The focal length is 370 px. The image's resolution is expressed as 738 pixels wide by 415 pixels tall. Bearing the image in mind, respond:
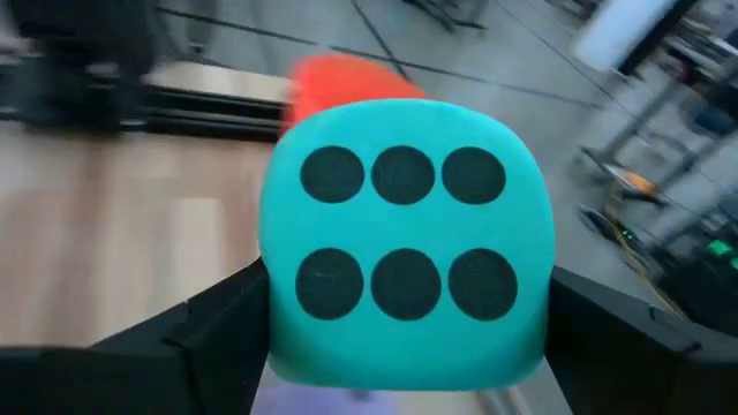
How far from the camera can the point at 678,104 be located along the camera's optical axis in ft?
10.344

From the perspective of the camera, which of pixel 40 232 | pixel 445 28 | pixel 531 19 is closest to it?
pixel 40 232

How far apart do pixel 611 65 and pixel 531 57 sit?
1025 millimetres

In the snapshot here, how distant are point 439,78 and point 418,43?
566mm

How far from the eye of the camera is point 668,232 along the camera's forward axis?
261.1cm

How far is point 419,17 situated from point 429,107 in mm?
4551

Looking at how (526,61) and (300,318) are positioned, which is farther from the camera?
(526,61)

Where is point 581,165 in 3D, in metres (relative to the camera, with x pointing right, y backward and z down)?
(1.755, -3.088, -0.362)

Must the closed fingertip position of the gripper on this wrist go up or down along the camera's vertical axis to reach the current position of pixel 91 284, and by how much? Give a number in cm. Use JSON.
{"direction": "down", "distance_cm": 4.4}

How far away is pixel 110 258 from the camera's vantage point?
329 millimetres

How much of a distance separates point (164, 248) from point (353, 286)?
32.7cm

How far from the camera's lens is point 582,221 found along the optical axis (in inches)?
99.49

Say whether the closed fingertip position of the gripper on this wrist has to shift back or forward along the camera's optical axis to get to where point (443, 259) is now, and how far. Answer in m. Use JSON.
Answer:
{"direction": "back", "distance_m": 0.017}

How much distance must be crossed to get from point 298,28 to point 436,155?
3186mm

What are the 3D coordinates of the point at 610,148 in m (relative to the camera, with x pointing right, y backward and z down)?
(2.055, -3.176, -0.520)

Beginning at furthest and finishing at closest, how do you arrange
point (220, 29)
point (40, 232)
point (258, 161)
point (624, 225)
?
1. point (624, 225)
2. point (220, 29)
3. point (258, 161)
4. point (40, 232)

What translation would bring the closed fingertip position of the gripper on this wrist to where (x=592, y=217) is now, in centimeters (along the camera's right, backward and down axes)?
(153.8, -248.7, 3.9)

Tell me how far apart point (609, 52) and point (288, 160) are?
577.0 cm

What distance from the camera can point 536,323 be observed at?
0.298 ft

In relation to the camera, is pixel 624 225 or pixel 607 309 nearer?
pixel 607 309

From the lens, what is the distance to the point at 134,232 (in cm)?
35.4

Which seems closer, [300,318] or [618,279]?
[300,318]

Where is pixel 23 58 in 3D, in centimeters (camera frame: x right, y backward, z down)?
(-38.5, -41.4, -16.8)

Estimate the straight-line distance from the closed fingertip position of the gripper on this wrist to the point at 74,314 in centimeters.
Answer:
30.8

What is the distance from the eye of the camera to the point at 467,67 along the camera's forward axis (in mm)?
3580

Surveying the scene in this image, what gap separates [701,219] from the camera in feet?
7.786

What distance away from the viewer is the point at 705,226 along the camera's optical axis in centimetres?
236.3
